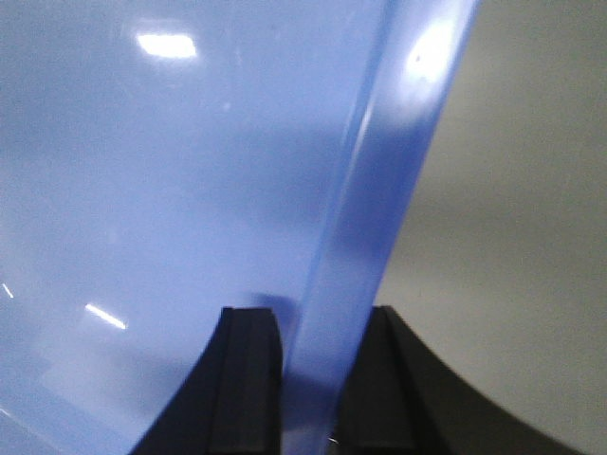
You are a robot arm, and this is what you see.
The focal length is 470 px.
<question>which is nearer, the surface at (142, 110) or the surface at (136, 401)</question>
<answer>the surface at (142, 110)</answer>
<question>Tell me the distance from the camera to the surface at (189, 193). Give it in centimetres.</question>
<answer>approx. 14.5 centimetres</answer>
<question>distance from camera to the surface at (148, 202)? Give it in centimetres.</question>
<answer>approx. 14.9 centimetres</answer>
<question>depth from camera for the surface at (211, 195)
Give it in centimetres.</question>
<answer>approx. 14.3 centimetres</answer>
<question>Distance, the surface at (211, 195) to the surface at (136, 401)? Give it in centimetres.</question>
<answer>approx. 8.3 centimetres</answer>
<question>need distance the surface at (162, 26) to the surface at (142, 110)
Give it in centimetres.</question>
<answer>approx. 2.5 centimetres</answer>
